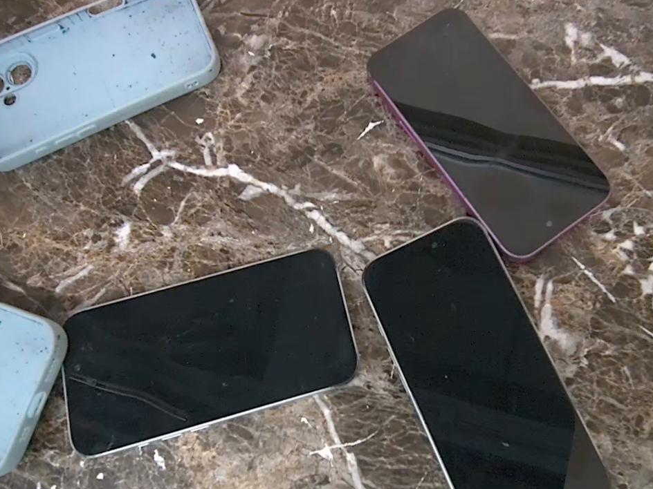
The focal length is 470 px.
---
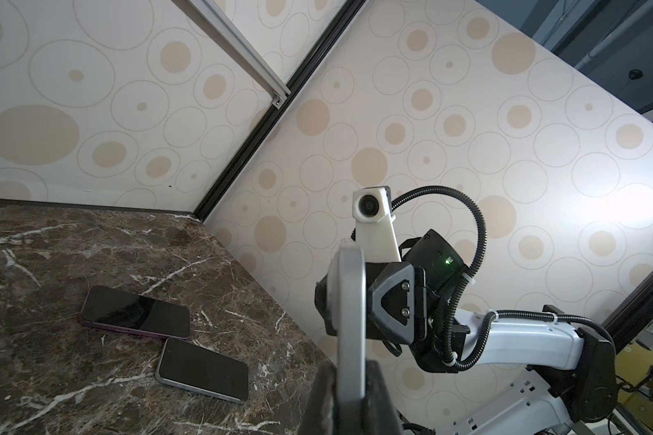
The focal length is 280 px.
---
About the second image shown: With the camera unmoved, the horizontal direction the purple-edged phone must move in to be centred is right.
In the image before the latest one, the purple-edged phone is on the right.
